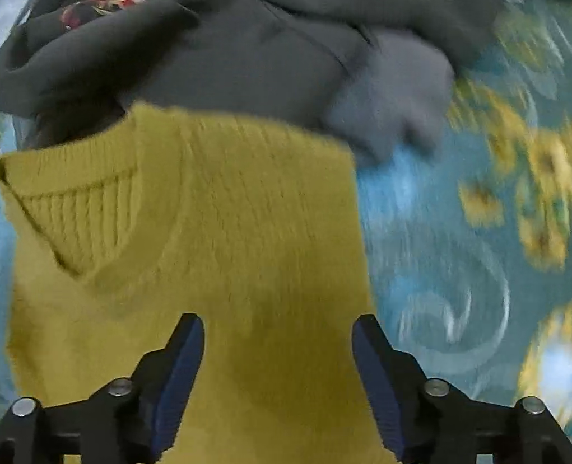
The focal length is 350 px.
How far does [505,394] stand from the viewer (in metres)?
0.179

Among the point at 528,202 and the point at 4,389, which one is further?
the point at 4,389

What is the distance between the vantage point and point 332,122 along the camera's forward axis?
0.701 ft

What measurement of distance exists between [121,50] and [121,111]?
45 mm

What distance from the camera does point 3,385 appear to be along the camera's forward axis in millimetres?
351

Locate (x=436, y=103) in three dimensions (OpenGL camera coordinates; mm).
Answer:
(88, 74, -176)

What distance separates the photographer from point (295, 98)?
0.203 m

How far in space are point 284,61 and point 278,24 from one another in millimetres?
28

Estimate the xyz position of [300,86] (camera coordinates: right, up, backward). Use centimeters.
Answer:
(0.9, 9.0, -20.0)

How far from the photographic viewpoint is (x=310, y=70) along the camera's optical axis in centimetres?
19.7

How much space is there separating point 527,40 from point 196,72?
0.242 metres

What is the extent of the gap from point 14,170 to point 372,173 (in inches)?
9.37

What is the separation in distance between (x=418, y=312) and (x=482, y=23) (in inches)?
7.55

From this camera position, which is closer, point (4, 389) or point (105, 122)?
point (105, 122)

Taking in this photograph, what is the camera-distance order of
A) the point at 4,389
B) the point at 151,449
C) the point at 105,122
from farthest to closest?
the point at 4,389, the point at 105,122, the point at 151,449

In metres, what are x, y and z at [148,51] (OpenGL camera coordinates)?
(-0.096, 0.127, -0.205)

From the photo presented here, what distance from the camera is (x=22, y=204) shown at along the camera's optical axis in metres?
0.176

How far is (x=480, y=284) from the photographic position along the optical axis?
19.0 cm

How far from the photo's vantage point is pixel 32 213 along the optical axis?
0.177 m

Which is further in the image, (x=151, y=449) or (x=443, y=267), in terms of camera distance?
(x=443, y=267)

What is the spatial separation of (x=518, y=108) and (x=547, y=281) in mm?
117

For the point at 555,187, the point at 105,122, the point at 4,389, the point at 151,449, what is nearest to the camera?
the point at 151,449

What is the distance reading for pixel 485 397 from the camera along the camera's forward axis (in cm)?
18.3
